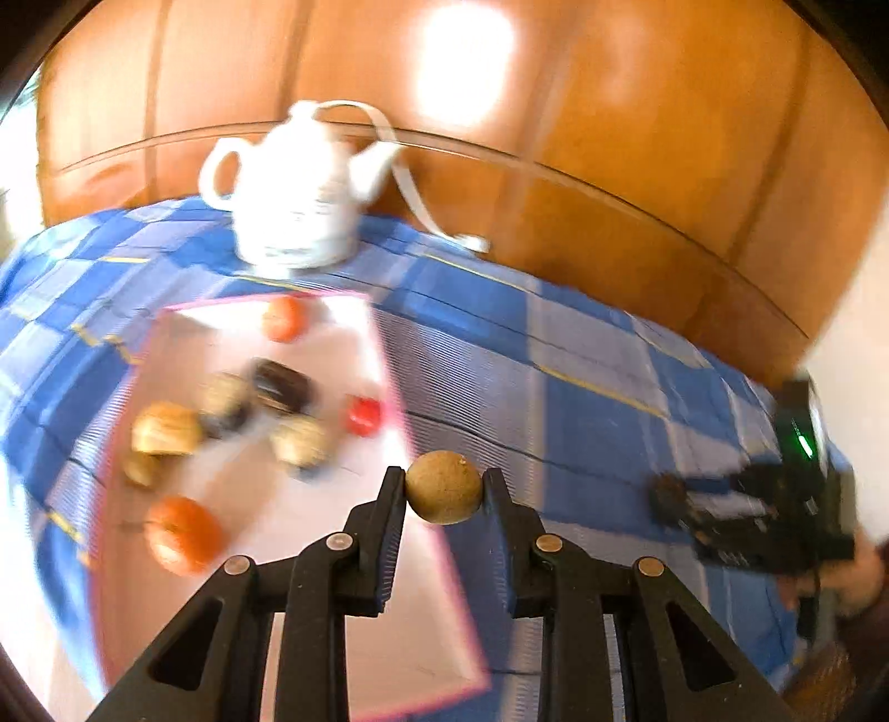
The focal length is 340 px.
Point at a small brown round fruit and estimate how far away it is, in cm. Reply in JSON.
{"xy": [443, 487], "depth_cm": 10.6}
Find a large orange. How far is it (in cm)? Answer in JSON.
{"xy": [183, 535], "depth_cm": 11.2}
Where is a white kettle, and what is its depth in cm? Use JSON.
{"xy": [298, 199], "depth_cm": 27.8}
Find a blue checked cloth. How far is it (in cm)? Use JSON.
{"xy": [548, 384], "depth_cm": 30.7}
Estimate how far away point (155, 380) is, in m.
0.191
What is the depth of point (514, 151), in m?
0.378
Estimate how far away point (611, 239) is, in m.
0.432
